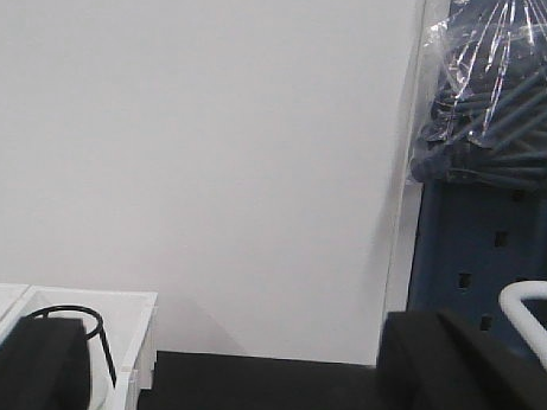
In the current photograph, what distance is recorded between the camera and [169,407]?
68.1cm

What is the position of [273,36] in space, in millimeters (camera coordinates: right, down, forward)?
(0, -199, 691)

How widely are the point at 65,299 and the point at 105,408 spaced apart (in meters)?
0.148

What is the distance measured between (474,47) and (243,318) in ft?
1.422

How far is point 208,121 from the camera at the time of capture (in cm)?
71.7

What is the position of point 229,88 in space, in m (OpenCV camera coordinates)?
(-0.053, -0.141, 0.707)

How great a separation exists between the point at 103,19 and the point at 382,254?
0.450m

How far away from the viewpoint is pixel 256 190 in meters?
0.742

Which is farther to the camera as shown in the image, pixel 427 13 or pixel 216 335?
pixel 216 335

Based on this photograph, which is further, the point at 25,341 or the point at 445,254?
the point at 445,254

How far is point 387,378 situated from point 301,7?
0.633 m

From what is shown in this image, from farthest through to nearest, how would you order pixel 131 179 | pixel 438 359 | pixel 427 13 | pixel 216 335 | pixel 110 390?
pixel 216 335, pixel 131 179, pixel 427 13, pixel 110 390, pixel 438 359

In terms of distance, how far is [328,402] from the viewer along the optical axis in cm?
71.7

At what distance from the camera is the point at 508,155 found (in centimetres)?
64.5

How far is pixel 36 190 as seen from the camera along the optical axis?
73.5 centimetres

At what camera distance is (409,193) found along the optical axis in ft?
2.410

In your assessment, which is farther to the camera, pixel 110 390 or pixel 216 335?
pixel 216 335

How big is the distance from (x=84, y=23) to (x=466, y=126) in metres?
0.447

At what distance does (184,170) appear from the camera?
733 millimetres

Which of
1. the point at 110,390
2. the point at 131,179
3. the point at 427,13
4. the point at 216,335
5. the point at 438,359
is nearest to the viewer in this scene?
the point at 438,359

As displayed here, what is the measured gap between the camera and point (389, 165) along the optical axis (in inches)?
29.02

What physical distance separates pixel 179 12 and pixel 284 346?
1.485 feet

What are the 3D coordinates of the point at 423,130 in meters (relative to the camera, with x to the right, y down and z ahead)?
(0.161, -0.080, 0.652)
